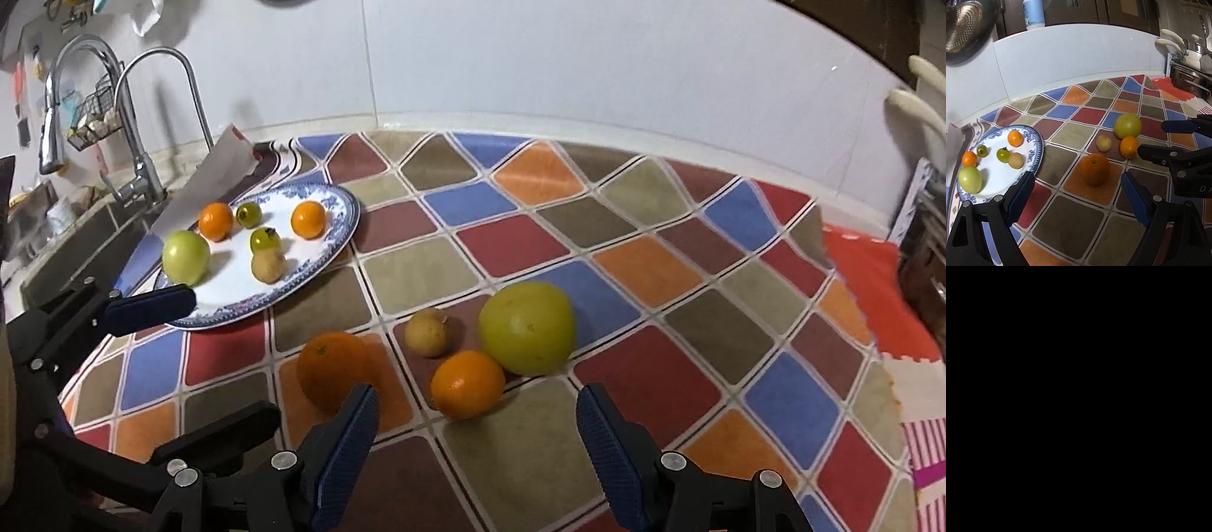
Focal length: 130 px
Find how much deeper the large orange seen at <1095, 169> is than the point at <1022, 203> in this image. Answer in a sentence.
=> It's 7.1 centimeters deeper.
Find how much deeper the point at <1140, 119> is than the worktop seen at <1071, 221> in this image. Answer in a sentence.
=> It's 14.5 centimeters deeper.
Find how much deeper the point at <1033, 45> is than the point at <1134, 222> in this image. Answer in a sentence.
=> It's 16.9 centimeters deeper.
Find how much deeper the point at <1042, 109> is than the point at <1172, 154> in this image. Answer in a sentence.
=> It's 26.5 centimeters deeper.
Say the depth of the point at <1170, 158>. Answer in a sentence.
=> Its depth is about 8.7 centimeters.
